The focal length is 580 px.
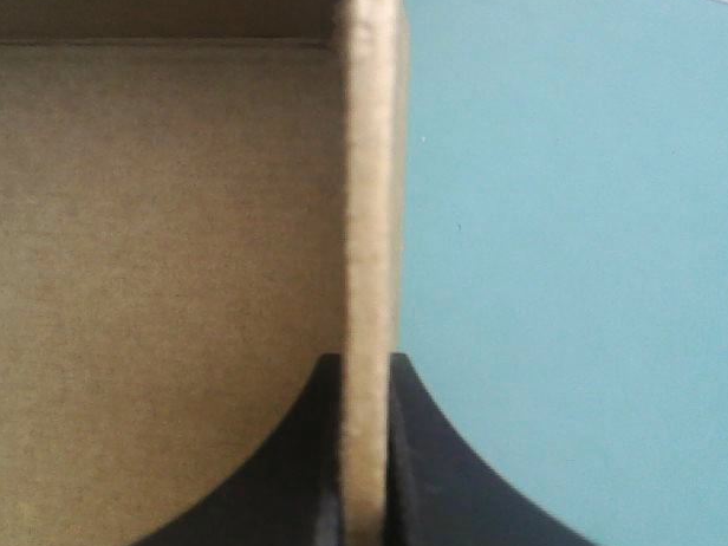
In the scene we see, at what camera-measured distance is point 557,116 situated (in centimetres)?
38.5

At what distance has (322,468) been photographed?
79 millimetres

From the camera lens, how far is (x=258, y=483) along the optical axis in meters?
0.075

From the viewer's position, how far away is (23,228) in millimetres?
164

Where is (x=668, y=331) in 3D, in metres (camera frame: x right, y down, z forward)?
(0.185, 0.035, 0.362)

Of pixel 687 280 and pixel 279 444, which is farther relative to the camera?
pixel 687 280

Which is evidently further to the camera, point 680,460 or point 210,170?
point 680,460

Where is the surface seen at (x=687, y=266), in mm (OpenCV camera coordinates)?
(201, -4, 370)

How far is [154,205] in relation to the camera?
6.38 inches

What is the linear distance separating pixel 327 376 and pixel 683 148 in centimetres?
36.4

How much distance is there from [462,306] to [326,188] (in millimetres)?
218

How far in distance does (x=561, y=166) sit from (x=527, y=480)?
0.637 ft

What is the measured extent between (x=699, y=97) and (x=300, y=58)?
1.117ft

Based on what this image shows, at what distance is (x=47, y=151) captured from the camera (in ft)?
0.530

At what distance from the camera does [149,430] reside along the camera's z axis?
0.564 feet

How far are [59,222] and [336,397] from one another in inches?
4.27

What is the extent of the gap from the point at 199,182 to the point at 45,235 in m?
0.046

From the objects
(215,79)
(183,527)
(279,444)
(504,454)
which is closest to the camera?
(183,527)

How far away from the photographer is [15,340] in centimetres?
16.9

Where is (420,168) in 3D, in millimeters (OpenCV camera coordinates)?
(36, -68, 376)

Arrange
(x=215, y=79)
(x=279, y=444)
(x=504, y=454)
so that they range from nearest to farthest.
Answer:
(x=279, y=444)
(x=215, y=79)
(x=504, y=454)

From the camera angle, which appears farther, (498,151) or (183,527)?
(498,151)

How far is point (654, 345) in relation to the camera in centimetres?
36.1
